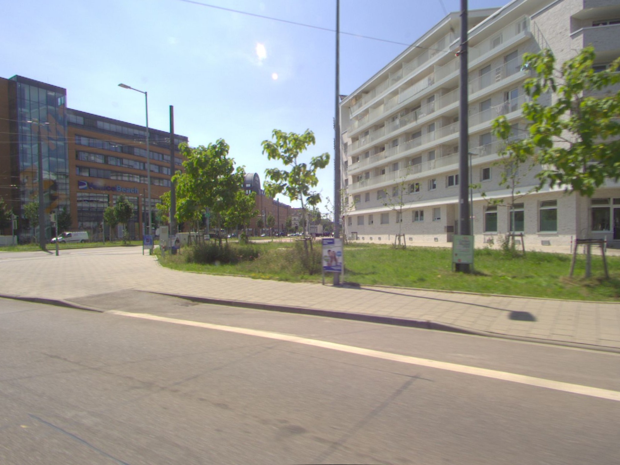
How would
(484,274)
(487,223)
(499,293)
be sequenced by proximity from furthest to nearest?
(487,223)
(484,274)
(499,293)

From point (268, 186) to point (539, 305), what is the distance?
405 inches

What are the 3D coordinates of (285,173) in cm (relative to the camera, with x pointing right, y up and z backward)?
(-90, 215, -1442)

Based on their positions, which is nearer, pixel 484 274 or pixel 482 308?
pixel 482 308

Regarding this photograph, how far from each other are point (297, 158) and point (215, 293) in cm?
696

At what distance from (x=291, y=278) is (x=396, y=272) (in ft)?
11.4

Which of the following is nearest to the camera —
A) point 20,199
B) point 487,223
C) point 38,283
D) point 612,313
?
point 612,313

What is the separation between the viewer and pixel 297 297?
29.4 ft

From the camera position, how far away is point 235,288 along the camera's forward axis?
10.5 m

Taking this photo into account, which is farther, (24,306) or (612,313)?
(24,306)

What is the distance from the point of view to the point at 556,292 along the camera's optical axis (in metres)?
8.32

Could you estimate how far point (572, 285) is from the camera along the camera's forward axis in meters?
9.03

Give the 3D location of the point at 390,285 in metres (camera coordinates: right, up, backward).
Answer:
(2.15, -1.36, -9.98)

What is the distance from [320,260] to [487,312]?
6644mm

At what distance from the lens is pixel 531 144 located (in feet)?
32.3

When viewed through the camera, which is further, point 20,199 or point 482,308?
point 20,199

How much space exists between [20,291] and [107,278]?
2.40m

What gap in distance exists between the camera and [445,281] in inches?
405

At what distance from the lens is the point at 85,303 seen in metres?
9.34

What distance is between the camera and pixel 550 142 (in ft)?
32.0

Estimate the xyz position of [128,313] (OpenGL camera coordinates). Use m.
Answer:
(-3.79, -1.63, -8.20)

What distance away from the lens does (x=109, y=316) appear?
791cm

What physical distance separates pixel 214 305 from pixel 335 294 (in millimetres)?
2862
